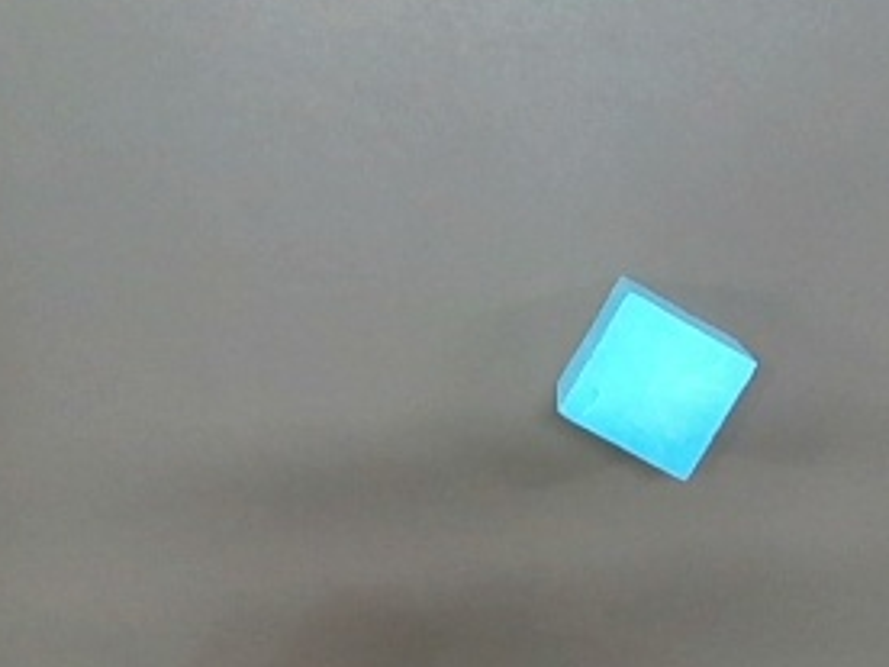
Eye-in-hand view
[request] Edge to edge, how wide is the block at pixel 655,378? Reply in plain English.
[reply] That'd be about 6.7 cm.
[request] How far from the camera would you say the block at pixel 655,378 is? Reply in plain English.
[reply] About 51.0 cm from the camera.
